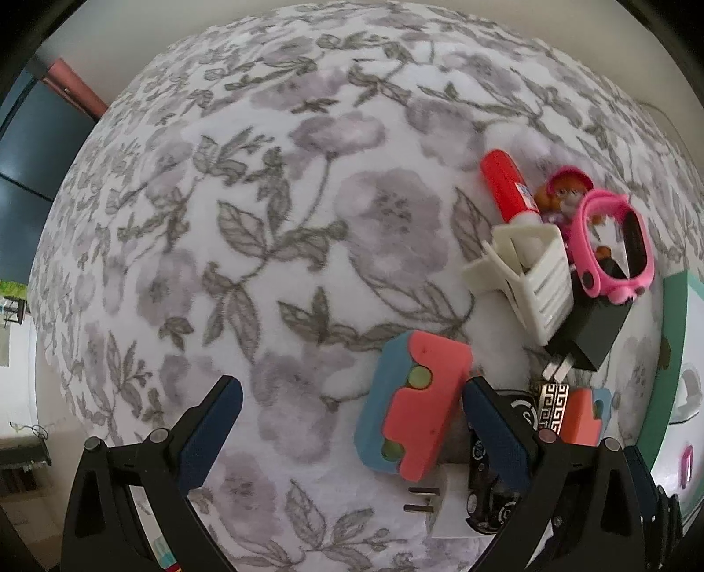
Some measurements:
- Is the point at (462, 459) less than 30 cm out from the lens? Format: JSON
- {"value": true}
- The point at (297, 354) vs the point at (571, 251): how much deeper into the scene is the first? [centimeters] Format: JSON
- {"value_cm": 4.7}
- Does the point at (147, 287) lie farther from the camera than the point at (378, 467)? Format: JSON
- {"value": true}
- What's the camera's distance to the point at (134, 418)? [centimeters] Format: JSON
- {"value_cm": 15.1}
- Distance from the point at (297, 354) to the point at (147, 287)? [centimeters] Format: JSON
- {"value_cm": 13.6}
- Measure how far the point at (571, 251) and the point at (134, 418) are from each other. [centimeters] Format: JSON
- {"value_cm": 30.7}
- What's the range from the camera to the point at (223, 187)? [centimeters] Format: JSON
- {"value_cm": 16.5}
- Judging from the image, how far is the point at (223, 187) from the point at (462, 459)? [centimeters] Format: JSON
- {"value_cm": 22.8}
